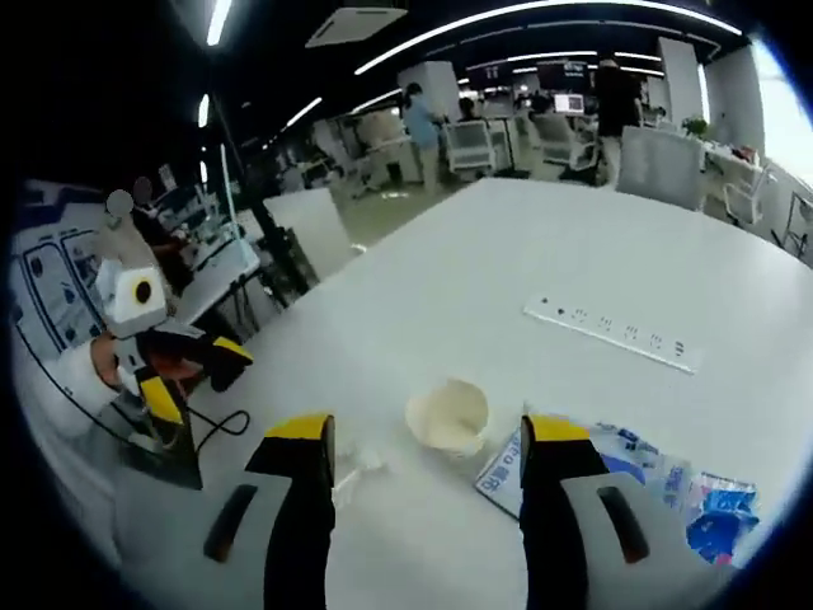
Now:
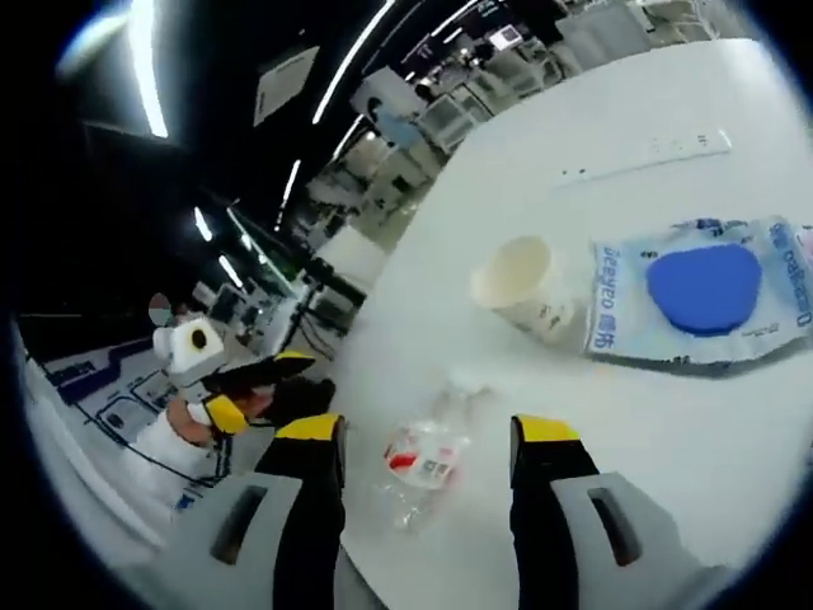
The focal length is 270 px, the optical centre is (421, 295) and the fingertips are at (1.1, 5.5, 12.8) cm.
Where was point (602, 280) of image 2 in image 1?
[515, 441]
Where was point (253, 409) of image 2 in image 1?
[177, 374]
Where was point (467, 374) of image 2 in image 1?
[372, 444]
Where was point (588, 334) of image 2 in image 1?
[482, 474]
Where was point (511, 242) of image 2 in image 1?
[457, 380]
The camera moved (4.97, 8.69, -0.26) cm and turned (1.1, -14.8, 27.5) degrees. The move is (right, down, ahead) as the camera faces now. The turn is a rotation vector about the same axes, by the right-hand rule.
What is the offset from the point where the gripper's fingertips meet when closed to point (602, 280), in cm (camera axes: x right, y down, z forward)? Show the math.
In image 1: (515, 441)
Lens distortion: too large to triangulate
Depth ~ 18.5 cm
Right of the camera ~ 14.9 cm
Down from the camera ~ -1.3 cm
Offset = (right, down, depth) - fingertips = (14.9, -1.3, 18.5) - (1.1, 5.5, 12.8) = (13.8, -6.8, 5.7) cm
Would the fingertips close on that exact spot? no
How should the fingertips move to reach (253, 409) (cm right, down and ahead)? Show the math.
In image 1: (177, 374)
Lens distortion: too large to triangulate
Depth ~ 25.8 cm
Right of the camera ~ -20.4 cm
Down from the camera ~ 13.9 cm
Offset = (right, down, depth) - fingertips = (-20.4, 13.9, 25.8) - (1.1, 5.5, 12.8) = (-21.5, 8.4, 13.0) cm
Would the fingertips close on that exact spot? no
